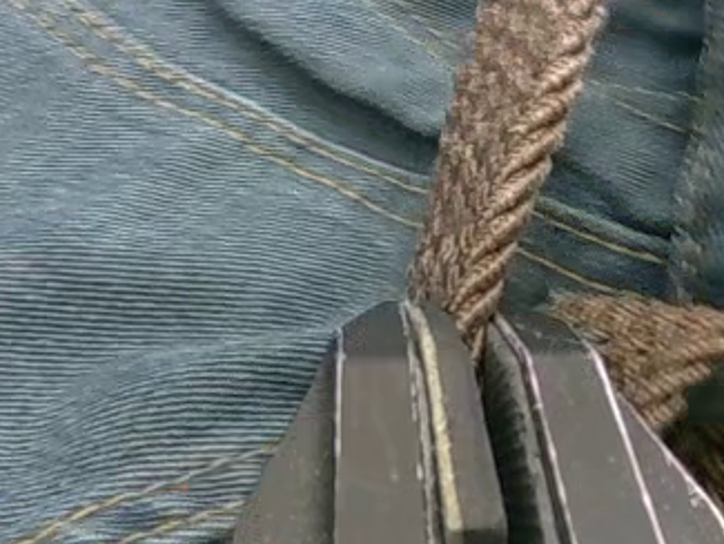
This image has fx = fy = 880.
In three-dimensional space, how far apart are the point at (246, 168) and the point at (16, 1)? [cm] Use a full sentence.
The point at (16, 1) lies at a distance from the point at (246, 168) of about 5.9 cm.

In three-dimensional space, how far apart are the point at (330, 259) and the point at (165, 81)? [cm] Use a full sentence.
The point at (165, 81) lies at a distance from the point at (330, 259) of about 4.8 cm.

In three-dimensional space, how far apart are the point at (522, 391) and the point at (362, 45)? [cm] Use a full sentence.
The point at (362, 45) lies at a distance from the point at (522, 391) of about 10.3 cm.

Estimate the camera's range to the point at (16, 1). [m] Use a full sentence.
The camera sees the point at (16, 1) at a depth of 0.166 m.

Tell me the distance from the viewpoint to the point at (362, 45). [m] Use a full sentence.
The point at (362, 45) lies at roughly 0.161 m from the camera.

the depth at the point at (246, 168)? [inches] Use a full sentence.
The distance from the camera to the point at (246, 168) is 5.8 in.

